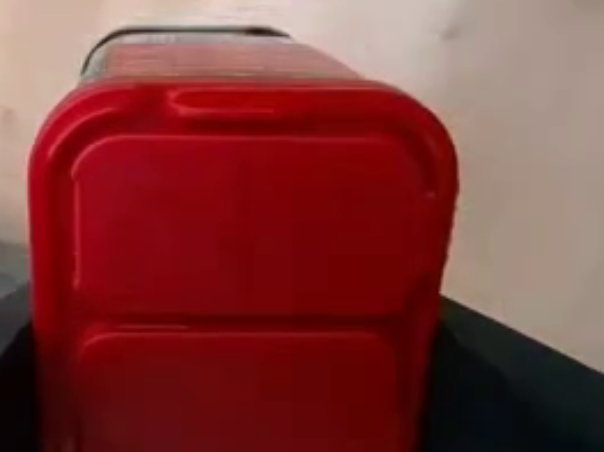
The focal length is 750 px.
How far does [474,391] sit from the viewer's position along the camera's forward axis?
0.285ft

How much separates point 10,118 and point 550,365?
0.28m

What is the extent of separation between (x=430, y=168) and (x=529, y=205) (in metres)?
0.23

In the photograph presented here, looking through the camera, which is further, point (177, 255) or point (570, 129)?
point (570, 129)

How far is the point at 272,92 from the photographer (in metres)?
0.08

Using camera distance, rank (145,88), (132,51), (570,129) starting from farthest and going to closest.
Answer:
(570,129), (132,51), (145,88)

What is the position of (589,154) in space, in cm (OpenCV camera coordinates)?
(10.2, -2.7, 29.7)

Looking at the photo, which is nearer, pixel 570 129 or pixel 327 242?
pixel 327 242

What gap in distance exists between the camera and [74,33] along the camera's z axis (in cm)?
30.5

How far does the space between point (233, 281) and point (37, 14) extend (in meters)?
0.27

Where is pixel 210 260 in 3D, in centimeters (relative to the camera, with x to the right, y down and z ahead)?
(-1.0, 0.4, 7.9)

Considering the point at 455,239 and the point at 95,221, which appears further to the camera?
the point at 455,239

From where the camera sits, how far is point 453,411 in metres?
0.09

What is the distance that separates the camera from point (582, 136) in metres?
0.30

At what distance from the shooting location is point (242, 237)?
79 mm

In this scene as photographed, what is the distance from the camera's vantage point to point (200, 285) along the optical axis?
0.262 feet

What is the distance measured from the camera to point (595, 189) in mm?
299

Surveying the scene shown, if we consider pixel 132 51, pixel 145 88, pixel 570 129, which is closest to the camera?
pixel 145 88

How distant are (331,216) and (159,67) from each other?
2.5cm

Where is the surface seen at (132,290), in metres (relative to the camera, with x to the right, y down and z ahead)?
(-0.018, 0.007, 0.079)

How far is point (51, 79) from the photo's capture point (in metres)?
0.31
